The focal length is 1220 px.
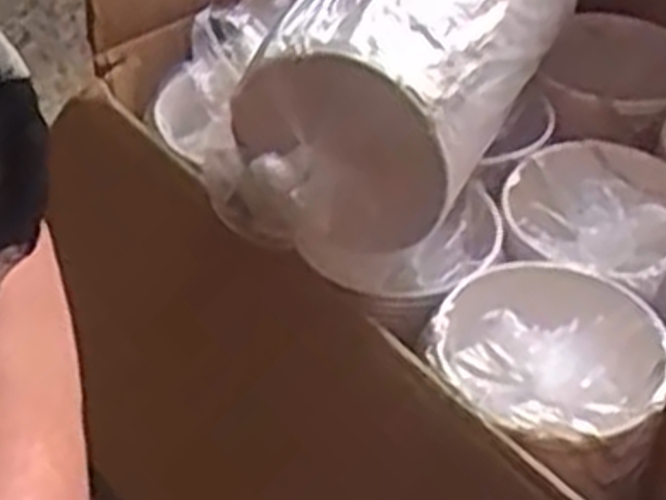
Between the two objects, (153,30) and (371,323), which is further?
(153,30)

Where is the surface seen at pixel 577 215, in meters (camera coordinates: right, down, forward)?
(0.187, -0.026, 0.928)

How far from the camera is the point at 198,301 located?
35.43 inches

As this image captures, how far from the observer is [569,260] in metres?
0.890

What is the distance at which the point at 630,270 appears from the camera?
0.875 metres

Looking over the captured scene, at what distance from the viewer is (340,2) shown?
31.91 inches

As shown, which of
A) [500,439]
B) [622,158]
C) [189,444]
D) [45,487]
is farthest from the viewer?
[622,158]

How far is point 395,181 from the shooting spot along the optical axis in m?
0.765

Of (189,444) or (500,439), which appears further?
(189,444)

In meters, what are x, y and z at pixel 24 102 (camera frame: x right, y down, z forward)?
(-0.104, -0.050, 0.410)

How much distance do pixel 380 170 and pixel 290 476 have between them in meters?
0.227

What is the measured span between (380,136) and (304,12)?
0.376 feet

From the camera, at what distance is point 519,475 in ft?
2.480

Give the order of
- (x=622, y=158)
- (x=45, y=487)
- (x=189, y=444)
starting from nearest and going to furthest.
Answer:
(x=45, y=487) → (x=189, y=444) → (x=622, y=158)

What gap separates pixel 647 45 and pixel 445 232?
0.311 metres

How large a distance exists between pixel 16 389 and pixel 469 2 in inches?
20.98

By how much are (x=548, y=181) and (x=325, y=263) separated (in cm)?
20.6

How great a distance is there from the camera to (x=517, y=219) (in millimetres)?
949

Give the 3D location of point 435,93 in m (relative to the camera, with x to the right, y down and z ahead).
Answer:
(0.066, -0.101, 0.782)

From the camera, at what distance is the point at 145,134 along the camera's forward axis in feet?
3.159

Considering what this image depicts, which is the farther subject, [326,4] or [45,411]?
[326,4]

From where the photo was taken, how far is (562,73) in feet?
3.415

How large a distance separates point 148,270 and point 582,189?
338 mm
